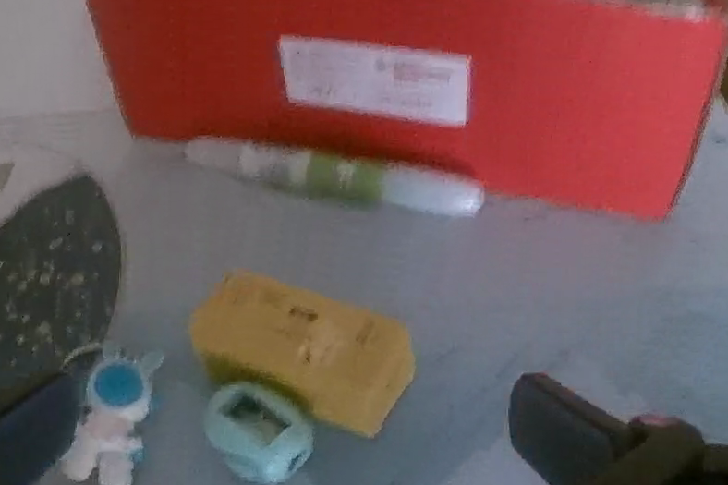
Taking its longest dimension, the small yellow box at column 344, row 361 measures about 7.4cm.
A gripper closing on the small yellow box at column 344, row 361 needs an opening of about 3.5cm.
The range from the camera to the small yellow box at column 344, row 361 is 20.9cm.
